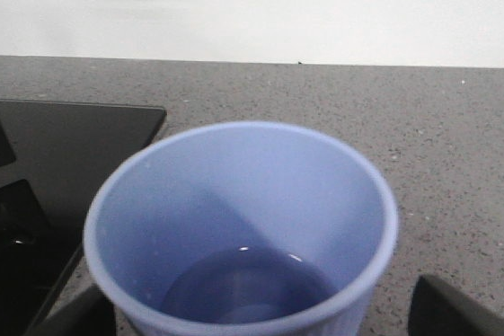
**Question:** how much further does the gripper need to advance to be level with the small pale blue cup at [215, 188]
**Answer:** 5cm forward.

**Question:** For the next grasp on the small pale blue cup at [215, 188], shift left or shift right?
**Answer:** The answer is left.

